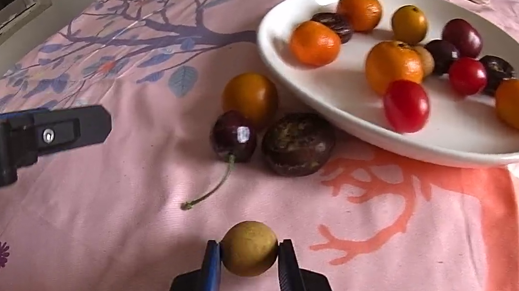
Would 'it's to the left of the dark brown wrinkled fruit at 297,145' be a correct hint for locating the red fruit at 406,103 in this photo?
Options: yes | no
no
If this image were mirrored left-to-right, would the dark brown wrinkled fruit at 297,145 then be to the left or right of the red fruit at 406,103?
Options: left | right
right
